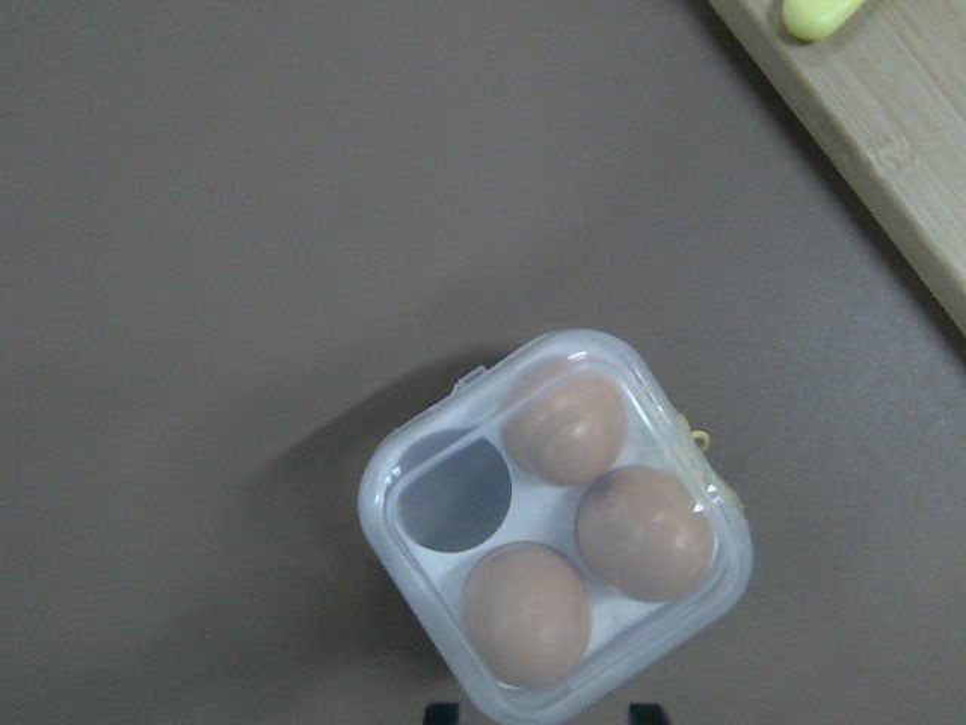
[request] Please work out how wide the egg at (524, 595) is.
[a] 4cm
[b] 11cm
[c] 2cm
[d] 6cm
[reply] a
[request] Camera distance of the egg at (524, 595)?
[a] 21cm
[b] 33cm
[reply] a
